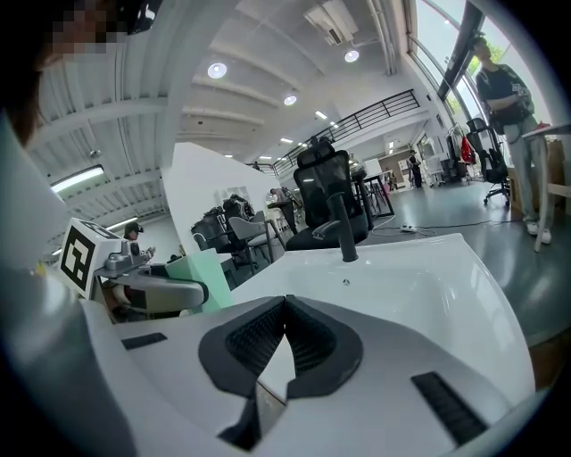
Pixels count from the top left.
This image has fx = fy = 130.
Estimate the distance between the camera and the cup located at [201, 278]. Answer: 0.12m
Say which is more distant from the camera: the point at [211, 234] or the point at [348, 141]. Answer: the point at [348, 141]
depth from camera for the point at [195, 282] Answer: 0.11m
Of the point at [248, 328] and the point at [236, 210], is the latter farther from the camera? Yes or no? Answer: yes
